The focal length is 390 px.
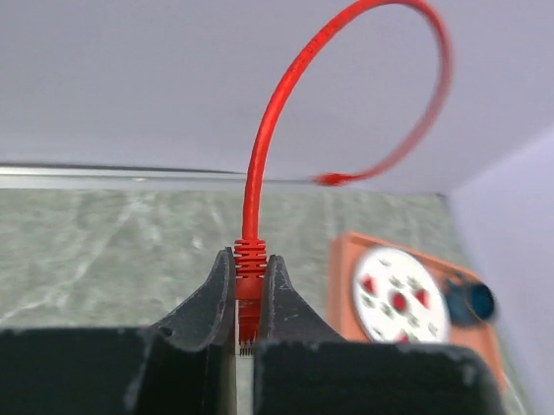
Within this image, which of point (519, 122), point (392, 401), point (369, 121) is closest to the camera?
point (392, 401)

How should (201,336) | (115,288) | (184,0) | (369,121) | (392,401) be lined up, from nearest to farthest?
(392,401) → (201,336) → (184,0) → (115,288) → (369,121)

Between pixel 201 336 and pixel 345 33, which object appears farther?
pixel 345 33

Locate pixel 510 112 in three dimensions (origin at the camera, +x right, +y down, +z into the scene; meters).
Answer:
(0.387, -0.158, 0.641)

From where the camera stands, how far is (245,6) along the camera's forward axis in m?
0.361

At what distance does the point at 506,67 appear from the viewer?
528 mm

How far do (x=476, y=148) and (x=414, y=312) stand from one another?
1.103 feet

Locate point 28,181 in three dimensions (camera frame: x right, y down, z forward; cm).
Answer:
(-32.9, -3.5, 50.2)

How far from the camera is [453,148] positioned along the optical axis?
28.44 inches

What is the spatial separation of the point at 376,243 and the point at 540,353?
0.416 metres

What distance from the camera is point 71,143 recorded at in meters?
0.489

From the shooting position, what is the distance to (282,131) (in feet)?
1.850

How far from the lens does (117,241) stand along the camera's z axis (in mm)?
519

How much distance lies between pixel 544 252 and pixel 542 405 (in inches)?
11.96

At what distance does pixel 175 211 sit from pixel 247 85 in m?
0.226

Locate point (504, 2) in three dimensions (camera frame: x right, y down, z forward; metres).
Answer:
(0.247, -0.222, 0.421)

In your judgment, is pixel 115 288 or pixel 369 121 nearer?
pixel 115 288

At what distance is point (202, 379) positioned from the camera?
0.049m

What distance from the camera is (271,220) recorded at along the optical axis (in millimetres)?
653

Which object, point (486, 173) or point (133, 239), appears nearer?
point (133, 239)

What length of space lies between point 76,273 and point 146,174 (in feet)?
0.588

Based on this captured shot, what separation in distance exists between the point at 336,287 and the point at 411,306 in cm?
15.0

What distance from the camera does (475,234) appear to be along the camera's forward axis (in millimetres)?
872
